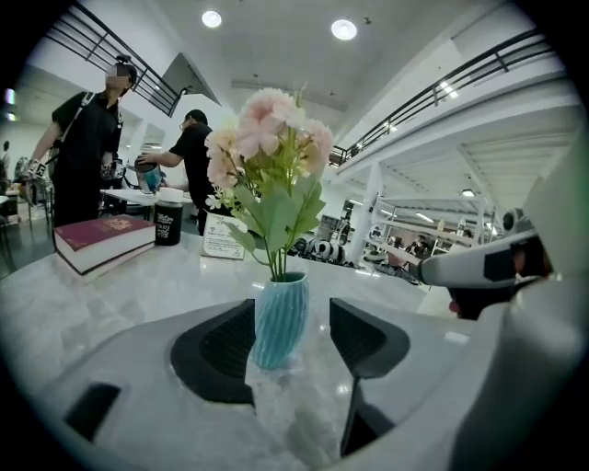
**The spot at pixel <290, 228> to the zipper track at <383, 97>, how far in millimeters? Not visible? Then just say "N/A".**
N/A

**Need depth of the spot at pixel <277, 232> from the camera. Report lengths in millimeters.**
About 118 millimeters.

